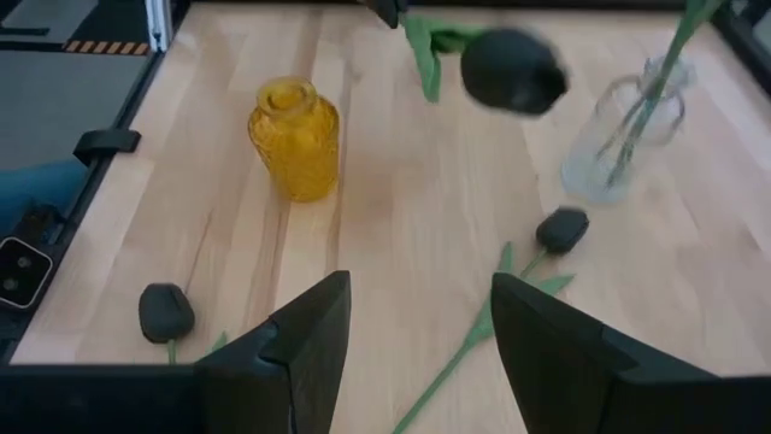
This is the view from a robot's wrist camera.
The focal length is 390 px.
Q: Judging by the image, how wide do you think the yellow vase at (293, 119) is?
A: 0.068 m
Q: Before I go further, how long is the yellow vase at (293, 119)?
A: 0.103 m
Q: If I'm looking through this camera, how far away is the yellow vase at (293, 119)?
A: 0.290 m
